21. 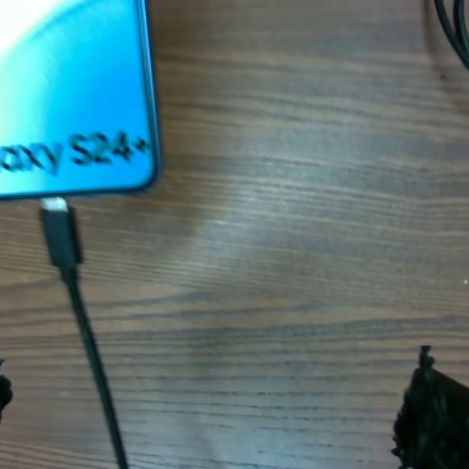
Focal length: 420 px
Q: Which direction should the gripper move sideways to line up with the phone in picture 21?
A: left
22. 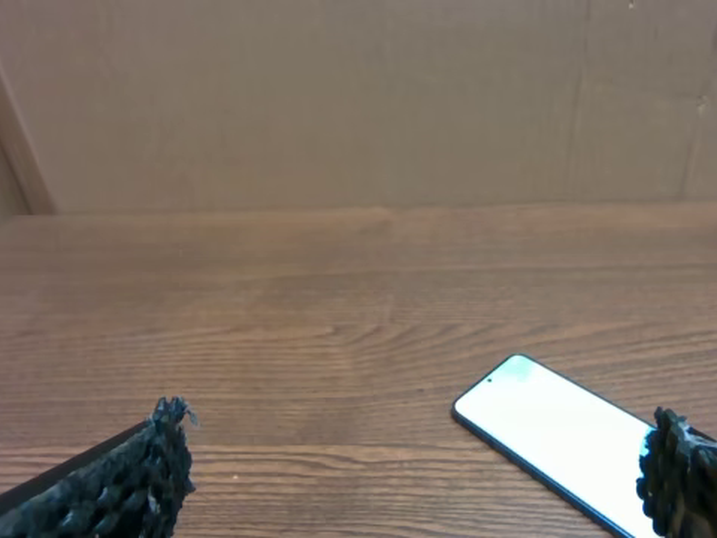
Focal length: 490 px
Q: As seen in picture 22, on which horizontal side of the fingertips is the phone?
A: right
